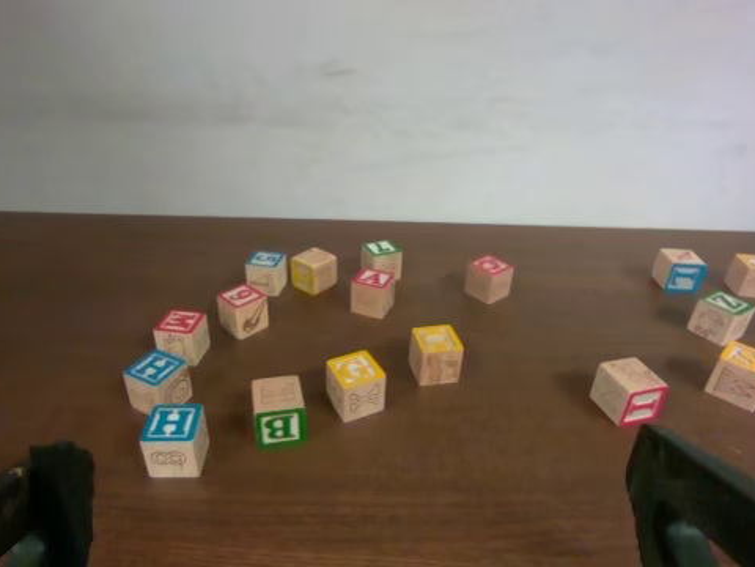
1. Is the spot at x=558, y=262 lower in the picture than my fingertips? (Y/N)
N
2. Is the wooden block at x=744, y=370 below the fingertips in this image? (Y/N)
N
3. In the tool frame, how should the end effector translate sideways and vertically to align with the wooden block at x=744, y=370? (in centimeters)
27.0 centimetres to the right, 13.1 centimetres down
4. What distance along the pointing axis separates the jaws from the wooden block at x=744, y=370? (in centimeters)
21.2 centimetres
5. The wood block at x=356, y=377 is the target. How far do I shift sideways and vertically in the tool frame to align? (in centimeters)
0.7 centimetres to the right, 12.6 centimetres down
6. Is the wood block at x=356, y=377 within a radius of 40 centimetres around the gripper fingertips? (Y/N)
Y
